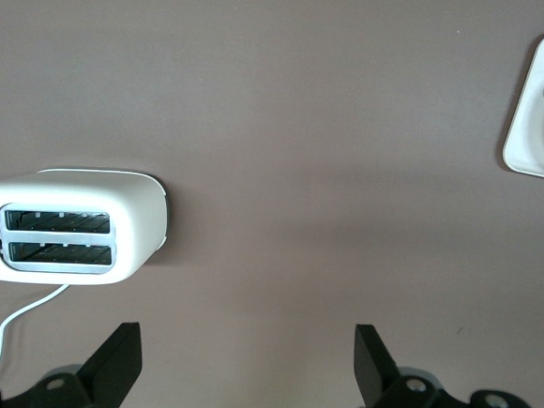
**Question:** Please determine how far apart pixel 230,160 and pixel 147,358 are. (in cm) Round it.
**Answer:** Roughly 40 cm

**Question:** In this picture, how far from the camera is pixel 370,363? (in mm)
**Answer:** Roughly 122 mm

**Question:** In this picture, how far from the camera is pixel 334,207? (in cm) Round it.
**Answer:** Roughly 61 cm

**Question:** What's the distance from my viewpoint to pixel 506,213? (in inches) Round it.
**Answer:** Roughly 24 in

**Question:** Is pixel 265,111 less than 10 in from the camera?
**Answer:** No

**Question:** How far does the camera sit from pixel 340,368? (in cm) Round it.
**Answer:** Roughly 67 cm

